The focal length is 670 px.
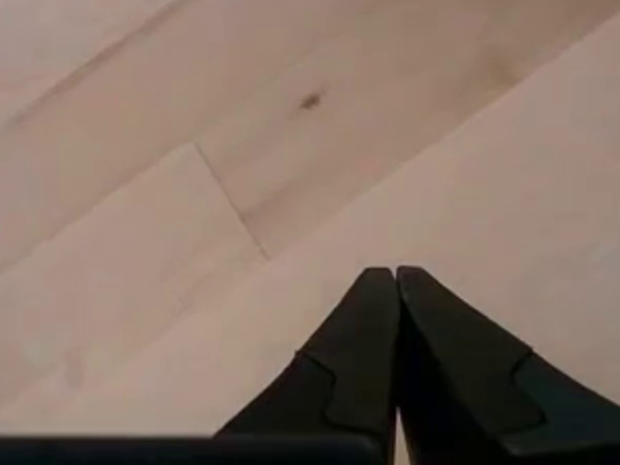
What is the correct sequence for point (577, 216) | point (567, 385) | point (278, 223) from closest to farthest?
point (567, 385) < point (577, 216) < point (278, 223)

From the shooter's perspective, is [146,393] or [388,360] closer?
[388,360]

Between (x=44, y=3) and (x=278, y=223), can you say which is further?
(x=44, y=3)

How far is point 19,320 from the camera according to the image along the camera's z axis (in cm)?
20.3

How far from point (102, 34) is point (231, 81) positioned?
0.053 meters

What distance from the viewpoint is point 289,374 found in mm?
71

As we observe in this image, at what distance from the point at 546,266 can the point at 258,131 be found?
3.55 inches

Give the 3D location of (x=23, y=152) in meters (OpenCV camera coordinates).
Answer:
(-0.093, -0.026, 0.220)

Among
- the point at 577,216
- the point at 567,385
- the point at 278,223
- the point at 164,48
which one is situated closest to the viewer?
the point at 567,385

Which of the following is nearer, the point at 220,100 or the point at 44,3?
the point at 220,100

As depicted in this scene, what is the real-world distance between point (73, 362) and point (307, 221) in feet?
0.256

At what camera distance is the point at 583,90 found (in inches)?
7.04

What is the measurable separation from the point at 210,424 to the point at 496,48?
13.0 centimetres

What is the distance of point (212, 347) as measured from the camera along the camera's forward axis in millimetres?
186

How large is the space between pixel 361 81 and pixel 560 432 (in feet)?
0.498

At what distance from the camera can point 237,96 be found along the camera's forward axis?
20.6 centimetres

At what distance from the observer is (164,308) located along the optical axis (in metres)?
0.193

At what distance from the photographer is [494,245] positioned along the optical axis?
0.174 metres

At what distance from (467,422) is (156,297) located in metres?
0.141

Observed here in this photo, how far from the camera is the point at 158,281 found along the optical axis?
0.196 meters

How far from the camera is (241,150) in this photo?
20.0 centimetres

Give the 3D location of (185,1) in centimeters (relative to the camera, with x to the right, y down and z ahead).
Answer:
(-4.1, -7.7, 22.1)

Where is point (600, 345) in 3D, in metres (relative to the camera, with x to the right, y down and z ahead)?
(0.070, 0.027, 0.161)
